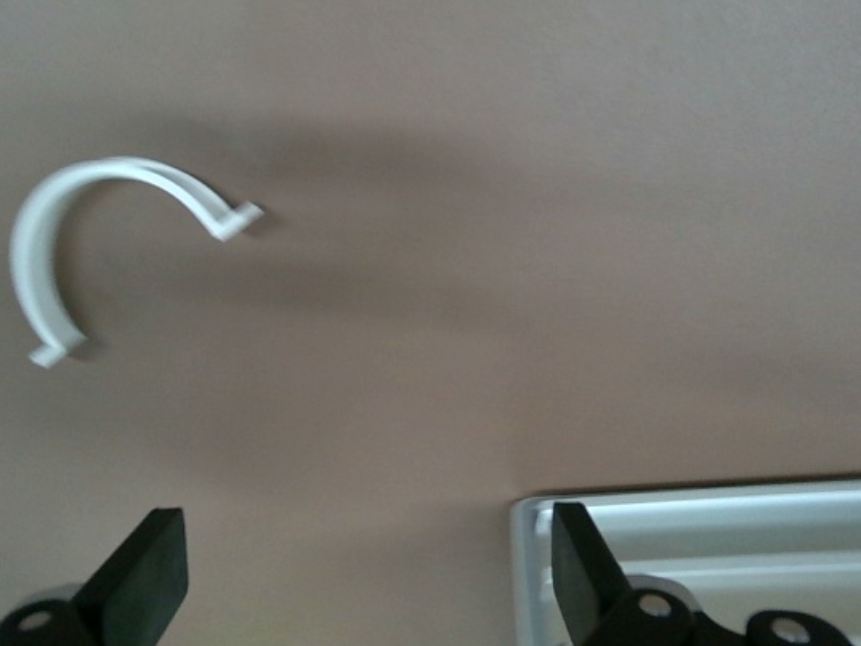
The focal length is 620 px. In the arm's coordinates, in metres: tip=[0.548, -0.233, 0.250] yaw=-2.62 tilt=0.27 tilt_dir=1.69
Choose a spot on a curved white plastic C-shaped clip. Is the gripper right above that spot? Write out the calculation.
Curved white plastic C-shaped clip: at (32, 242)
Where the gripper would land: (436, 248)
Error right in the image ≈ -0.270 m
Error up in the image ≈ 0.006 m
Image right, in the arm's axes = (cos(yaw), sin(yaw)) = (cos(-2.62), sin(-2.62)) = (-0.867, -0.498)
Image up, in the arm's axes = (-sin(yaw), cos(yaw)) = (0.498, -0.867)
Move = error right × image right + error up × image up = -0.270 × (-0.867, -0.498) + 0.006 × (0.498, -0.867) = (0.237, 0.129) m
Goal = tip + move = (0.548, -0.233) + (0.237, 0.129) = (0.785, -0.104) m
Distance to move = √(0.237² + 0.129²) = 0.270 m
Lined up (within 0.02 m)? 0.270 ≥ 0.02, so no
